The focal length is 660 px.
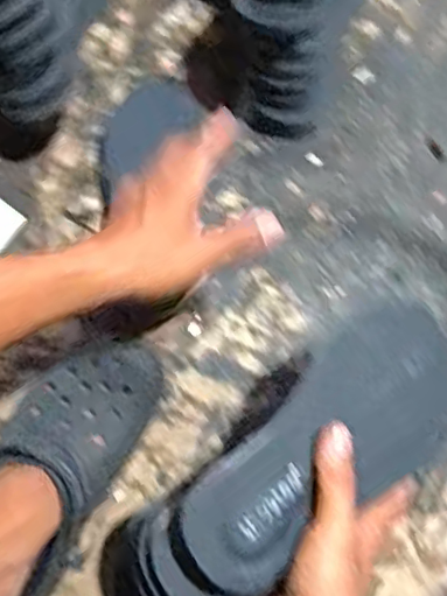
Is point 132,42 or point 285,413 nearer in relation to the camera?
point 285,413

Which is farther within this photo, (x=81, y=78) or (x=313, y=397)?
(x=81, y=78)

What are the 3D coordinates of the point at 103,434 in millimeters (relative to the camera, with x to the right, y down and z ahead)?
(-93, 105, 526)

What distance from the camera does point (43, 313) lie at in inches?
15.33

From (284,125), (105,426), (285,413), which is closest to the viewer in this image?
(285,413)

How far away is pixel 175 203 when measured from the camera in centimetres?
42.9

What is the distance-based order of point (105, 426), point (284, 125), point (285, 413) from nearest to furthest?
point (285, 413) < point (105, 426) < point (284, 125)

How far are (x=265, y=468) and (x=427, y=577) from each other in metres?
0.228

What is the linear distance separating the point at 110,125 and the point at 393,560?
45.6 centimetres

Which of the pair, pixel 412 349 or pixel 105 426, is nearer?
pixel 412 349

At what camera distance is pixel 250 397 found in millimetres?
592

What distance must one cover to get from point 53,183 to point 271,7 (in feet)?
0.846

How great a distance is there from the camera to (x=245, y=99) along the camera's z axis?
0.605 metres

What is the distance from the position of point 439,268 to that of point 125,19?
397 millimetres

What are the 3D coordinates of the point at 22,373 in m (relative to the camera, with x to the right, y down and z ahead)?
(-0.178, 0.066, 0.597)

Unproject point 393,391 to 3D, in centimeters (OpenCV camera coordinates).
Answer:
(11.6, 6.2, 45.7)

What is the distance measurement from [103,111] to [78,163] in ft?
0.185

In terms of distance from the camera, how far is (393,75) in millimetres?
639

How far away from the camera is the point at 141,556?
45.2 centimetres

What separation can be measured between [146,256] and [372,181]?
287 millimetres

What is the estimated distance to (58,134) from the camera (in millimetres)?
633

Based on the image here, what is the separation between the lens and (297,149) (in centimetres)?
62.1

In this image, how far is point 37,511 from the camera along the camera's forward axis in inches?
19.54
